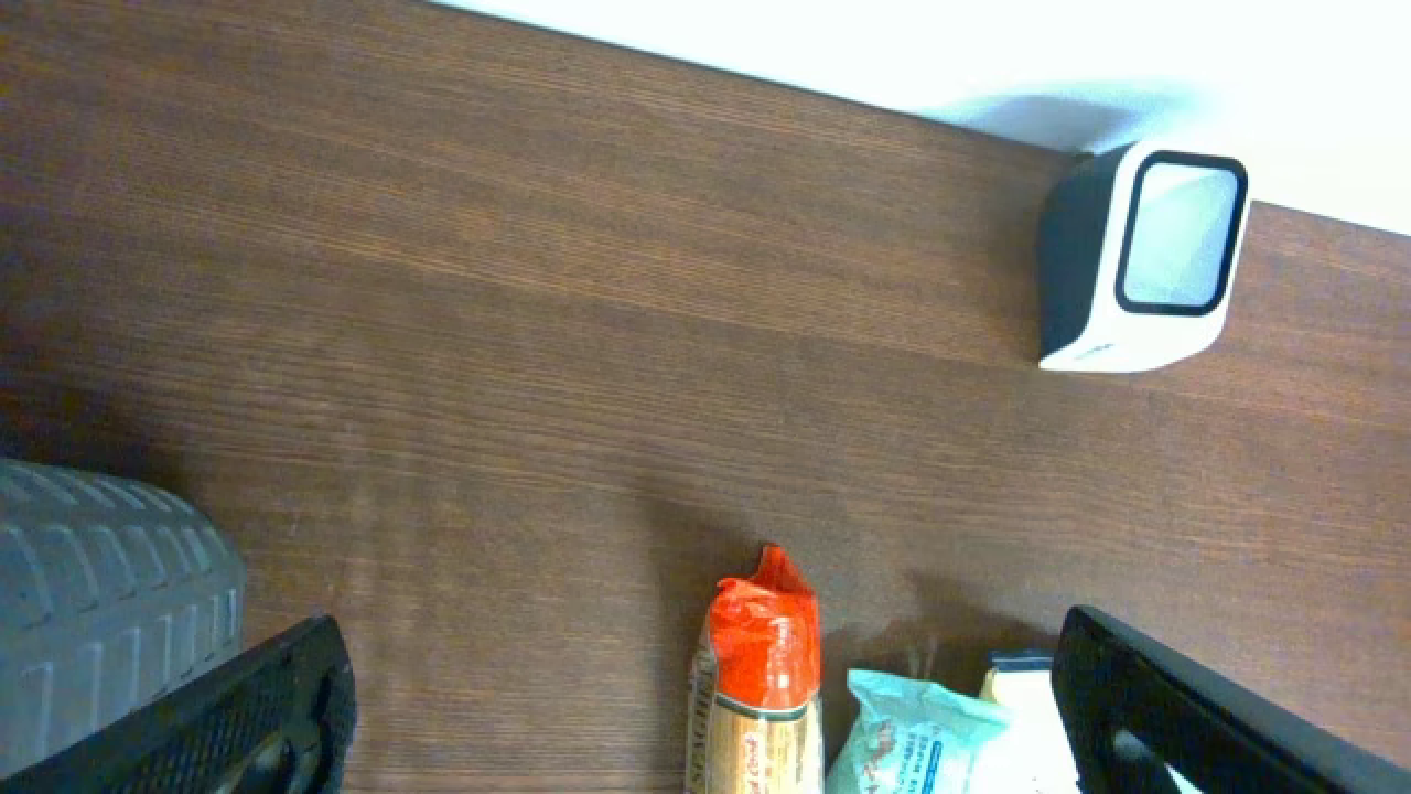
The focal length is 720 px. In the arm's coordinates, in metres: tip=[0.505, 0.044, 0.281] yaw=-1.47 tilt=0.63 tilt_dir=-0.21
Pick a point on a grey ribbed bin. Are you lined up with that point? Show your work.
Grey ribbed bin: at (120, 565)
Spot straight below the gripper: (582, 535)
Error right in the image ~ -0.155 m
Error up in the image ~ -0.004 m
Image right, in the arm's axes = (cos(yaw), sin(yaw)) = (cos(-1.47), sin(-1.47)) = (0.101, -0.995)
Image up, in the arm's axes = (-sin(yaw), cos(yaw)) = (0.995, 0.101)
Move = error right * image right + error up * image up = -0.155 * (0.101, -0.995) + (-0.004) * (0.995, 0.101) = (-0.020, 0.154) m
New position = tip + move = (0.505, 0.044) + (-0.020, 0.154) = (0.485, 0.198) m
Length of the move = sqrt((-0.020)**2 + 0.154**2) = 0.155 m
Lined up (within 0.02 m)? 0.155 >= 0.02, so no
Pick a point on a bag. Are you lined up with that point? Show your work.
Bag: at (757, 669)
Spot straight below the gripper: (582, 535)
Error right in the image ~ 0.079 m
Error up in the image ~ -0.058 m
Image right, in the arm's axes = (cos(yaw), sin(yaw)) = (cos(-1.47), sin(-1.47)) = (0.101, -0.995)
Image up, in the arm's axes = (-sin(yaw), cos(yaw)) = (0.995, 0.101)
Move = error right * image right + error up * image up = 0.079 * (0.101, -0.995) + (-0.058) * (0.995, 0.101) = (-0.050, -0.084) m
New position = tip + move = (0.505, 0.044) + (-0.050, -0.084) = (0.455, -0.040) m
Length of the move = sqrt((-0.050)**2 + (-0.084)**2) = 0.098 m
Lined up (within 0.02 m)? 0.098 >= 0.02, so no
